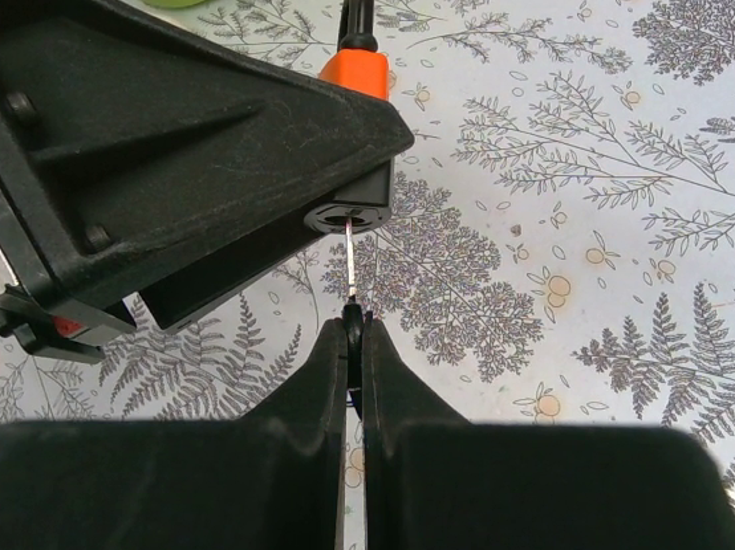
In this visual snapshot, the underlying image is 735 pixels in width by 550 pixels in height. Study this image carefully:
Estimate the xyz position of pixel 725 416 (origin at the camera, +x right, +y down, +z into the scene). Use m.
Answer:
(0.161, 0.064, 0.236)

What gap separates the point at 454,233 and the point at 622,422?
0.404 ft

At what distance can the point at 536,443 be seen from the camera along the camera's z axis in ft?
0.112

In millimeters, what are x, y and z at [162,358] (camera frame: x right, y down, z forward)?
(-117, 48, 297)

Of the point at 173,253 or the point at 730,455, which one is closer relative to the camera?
the point at 173,253

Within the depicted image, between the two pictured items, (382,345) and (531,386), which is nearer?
(382,345)

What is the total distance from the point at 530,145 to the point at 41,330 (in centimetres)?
25.8

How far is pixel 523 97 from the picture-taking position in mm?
301

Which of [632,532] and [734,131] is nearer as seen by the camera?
[632,532]

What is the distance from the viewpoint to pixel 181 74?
0.365 ft

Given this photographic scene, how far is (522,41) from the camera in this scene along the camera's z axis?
312 mm

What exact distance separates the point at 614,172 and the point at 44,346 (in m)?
0.272

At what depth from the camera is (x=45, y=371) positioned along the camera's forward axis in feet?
1.015

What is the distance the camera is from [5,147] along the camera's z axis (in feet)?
0.276

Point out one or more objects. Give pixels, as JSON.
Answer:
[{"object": "key", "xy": [350, 259]}]

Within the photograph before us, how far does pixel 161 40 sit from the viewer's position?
10.9 cm

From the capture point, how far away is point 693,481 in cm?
3.3

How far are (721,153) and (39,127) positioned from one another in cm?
30.3
